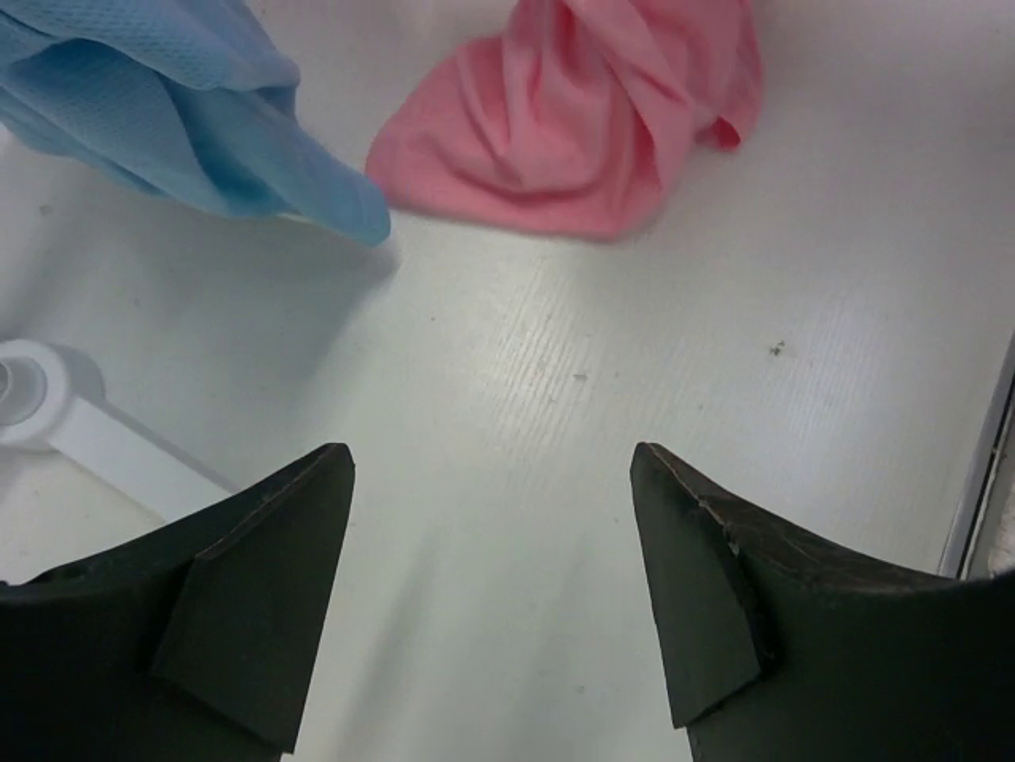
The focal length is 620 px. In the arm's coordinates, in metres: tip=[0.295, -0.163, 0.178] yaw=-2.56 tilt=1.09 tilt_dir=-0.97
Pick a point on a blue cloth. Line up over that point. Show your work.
Blue cloth: pixel (219, 118)
Where the gripper would land: (509, 490)
Offset right in the picture ≈ -0.091 m
Offset up in the picture ≈ 0.113 m
Picture right, in the arm's axes = (cos(yaw), sin(yaw)) = (cos(-2.56), sin(-2.56)) = (-0.836, -0.549)
Picture up, in the arm's axes = (-sin(yaw), cos(yaw)) = (0.549, -0.836)
Move = offset right × picture right + offset up × picture up = -0.091 × (-0.836, -0.549) + 0.113 × (0.549, -0.836) = (0.138, -0.045) m
Target = tip + move = (0.295, -0.163) + (0.138, -0.045) = (0.433, -0.208) m
Distance to move = √(0.138² + (-0.045)²) = 0.145 m
Lined up before the move (within 0.02 m)? 0.145 ≥ 0.02, so no
